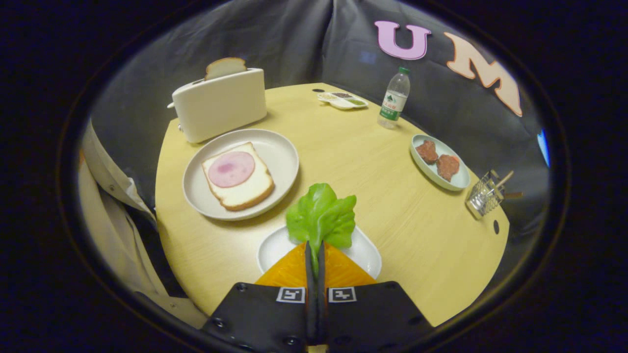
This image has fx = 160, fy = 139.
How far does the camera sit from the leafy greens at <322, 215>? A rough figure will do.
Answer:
Around 0.14 meters.
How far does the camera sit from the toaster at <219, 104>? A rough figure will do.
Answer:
Around 0.26 meters.
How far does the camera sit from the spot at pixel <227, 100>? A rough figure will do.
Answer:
Around 0.27 meters.
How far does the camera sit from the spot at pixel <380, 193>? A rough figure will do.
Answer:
Around 0.28 meters.
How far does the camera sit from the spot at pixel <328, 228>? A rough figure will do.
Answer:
Around 0.14 meters.
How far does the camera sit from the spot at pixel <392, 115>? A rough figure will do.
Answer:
Around 0.38 meters.
